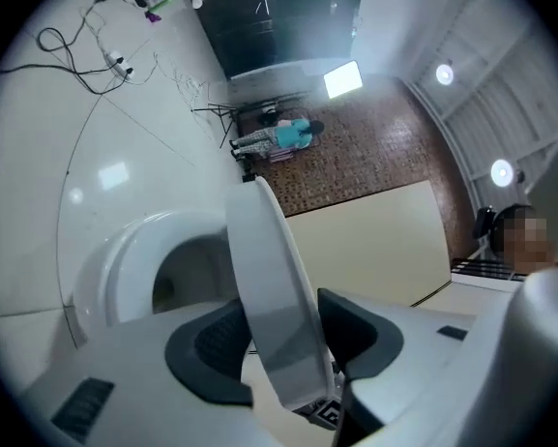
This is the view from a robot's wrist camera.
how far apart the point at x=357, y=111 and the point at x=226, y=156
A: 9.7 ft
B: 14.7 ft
A
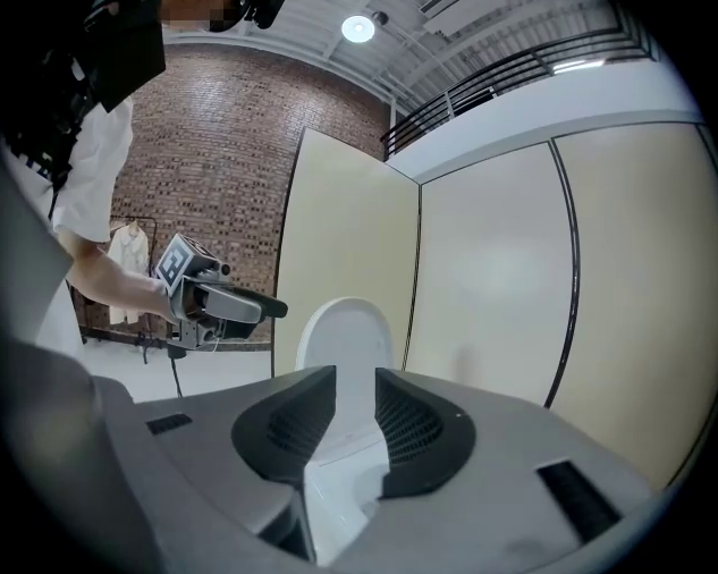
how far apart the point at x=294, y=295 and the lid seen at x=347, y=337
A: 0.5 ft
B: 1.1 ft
B
